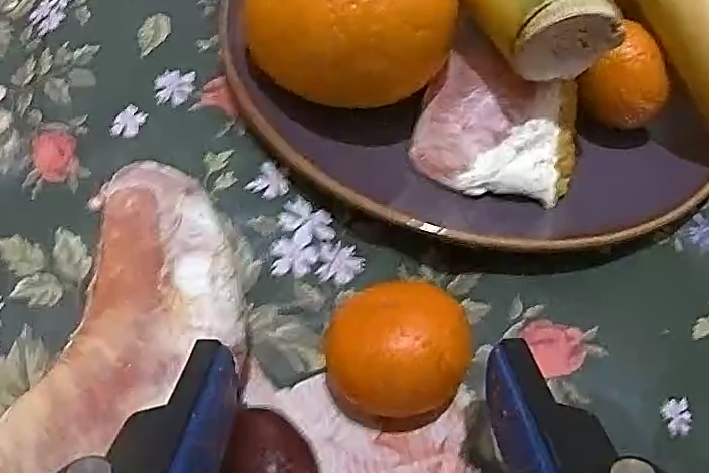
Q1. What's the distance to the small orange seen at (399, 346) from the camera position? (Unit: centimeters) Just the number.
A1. 12.6

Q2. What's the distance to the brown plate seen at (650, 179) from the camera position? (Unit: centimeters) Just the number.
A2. 18.3

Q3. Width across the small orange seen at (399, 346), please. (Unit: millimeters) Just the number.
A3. 31

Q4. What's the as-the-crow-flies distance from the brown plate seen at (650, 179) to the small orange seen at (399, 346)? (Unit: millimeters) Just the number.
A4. 108

